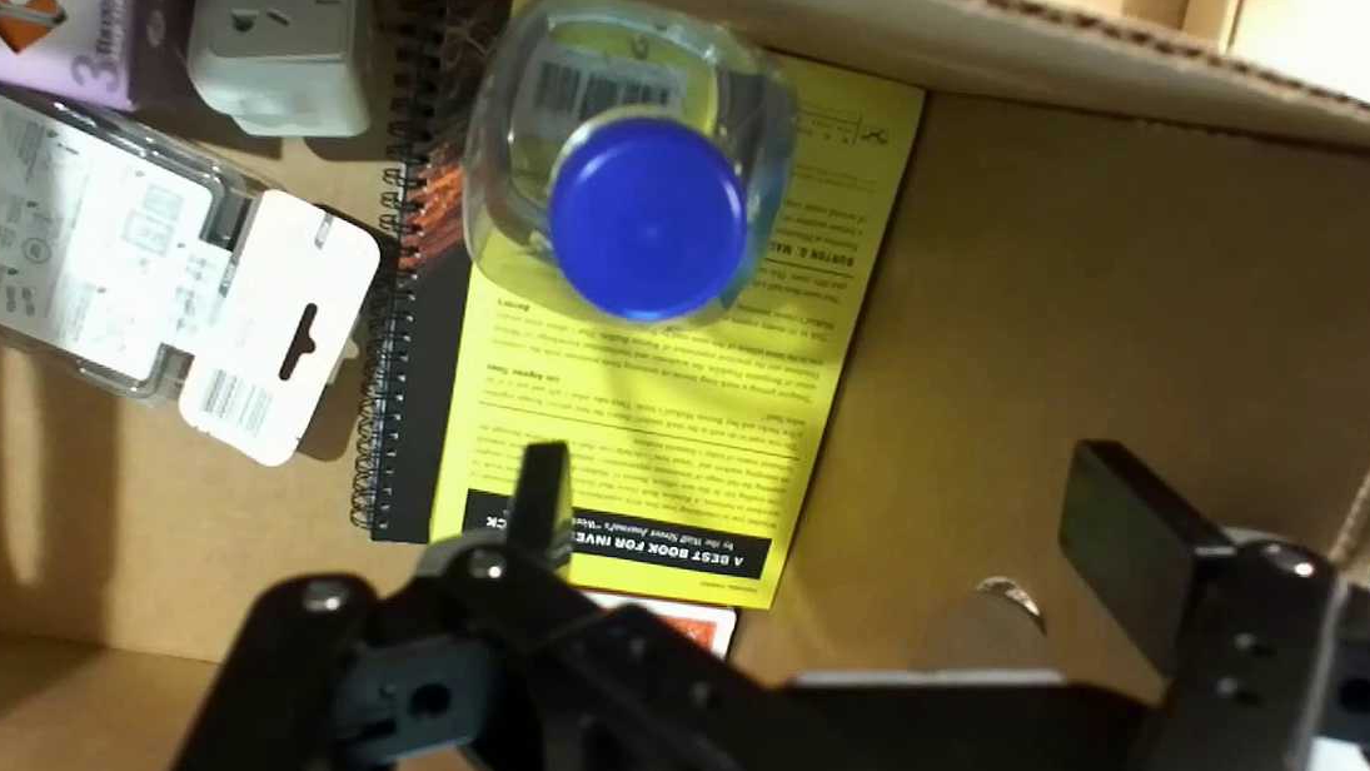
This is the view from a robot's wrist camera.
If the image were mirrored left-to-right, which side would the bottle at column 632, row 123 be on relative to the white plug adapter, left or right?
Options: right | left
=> left
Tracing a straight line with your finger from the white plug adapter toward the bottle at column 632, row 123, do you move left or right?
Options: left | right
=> right
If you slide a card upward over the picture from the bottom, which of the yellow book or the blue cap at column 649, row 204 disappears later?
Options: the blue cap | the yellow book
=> the blue cap
